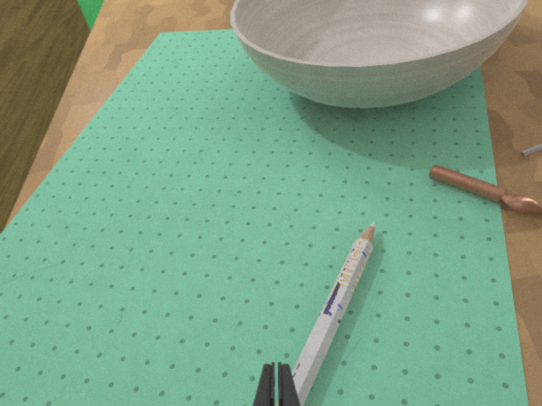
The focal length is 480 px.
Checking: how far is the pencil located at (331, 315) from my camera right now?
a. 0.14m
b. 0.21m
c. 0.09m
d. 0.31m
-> b. 0.21m
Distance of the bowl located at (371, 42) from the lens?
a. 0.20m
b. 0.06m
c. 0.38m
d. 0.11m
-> c. 0.38m
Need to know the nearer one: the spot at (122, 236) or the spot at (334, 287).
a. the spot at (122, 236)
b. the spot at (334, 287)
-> b. the spot at (334, 287)
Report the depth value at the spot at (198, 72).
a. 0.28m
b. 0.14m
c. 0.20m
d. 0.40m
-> d. 0.40m
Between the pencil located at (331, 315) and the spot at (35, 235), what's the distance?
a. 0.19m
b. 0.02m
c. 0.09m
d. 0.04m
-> a. 0.19m
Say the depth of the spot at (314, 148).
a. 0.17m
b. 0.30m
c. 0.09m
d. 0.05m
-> b. 0.30m
